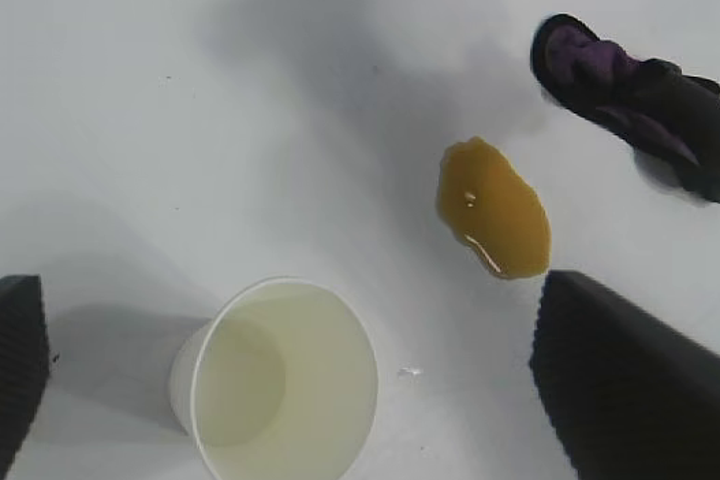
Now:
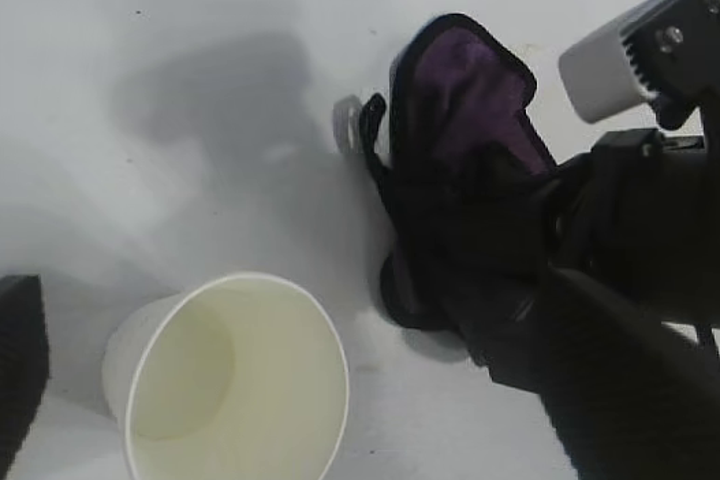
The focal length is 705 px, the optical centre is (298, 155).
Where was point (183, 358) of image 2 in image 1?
[239, 372]
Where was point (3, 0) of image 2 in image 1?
[53, 85]
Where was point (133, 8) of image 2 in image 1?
[160, 77]
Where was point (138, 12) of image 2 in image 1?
[165, 80]
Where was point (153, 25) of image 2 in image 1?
[179, 89]
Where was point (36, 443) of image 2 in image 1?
[120, 457]
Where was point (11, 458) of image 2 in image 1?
on the gripper
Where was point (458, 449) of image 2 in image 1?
[505, 436]
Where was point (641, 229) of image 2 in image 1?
moved
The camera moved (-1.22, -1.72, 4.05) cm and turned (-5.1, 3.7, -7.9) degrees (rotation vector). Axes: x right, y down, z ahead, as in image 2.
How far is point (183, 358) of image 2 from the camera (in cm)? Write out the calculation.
In image 1: (239, 372)
Lens distortion: small
With the camera's turn undone = (239, 372) rotated by (5.1, -3.7, 7.9) degrees = (170, 294)
Disparity in y = 294 - 358 = -64 px
Pixels from centre = 294 - 155 = 139 px
Depth = (focal length · move down - pixels from centre · move ahead) / disparity = (705 · (-1.72) - 139 · 4.05) / (-64) = (-1212.6 - 562.95) / (-64) = -1775.55 / (-64) = 27.7 cm
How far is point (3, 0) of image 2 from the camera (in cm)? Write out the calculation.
In image 1: (53, 85)
Lens distortion: small
With the camera's turn undone = (53, 85) rotated by (5.1, -3.7, 7.9) degrees = (14, -19)
Disparity in y = -19 - 0 = -19 px
Pixels from centre = -19 - 155 = -174 px
Depth = (focal length · move down - pixels from centre · move ahead) / disparity = (705 · (-1.72) - (-174) · 4.05) / (-19) = (-1212.6 - (-704.7)) / (-19) = -507.9 / (-19) = 26.7 cm
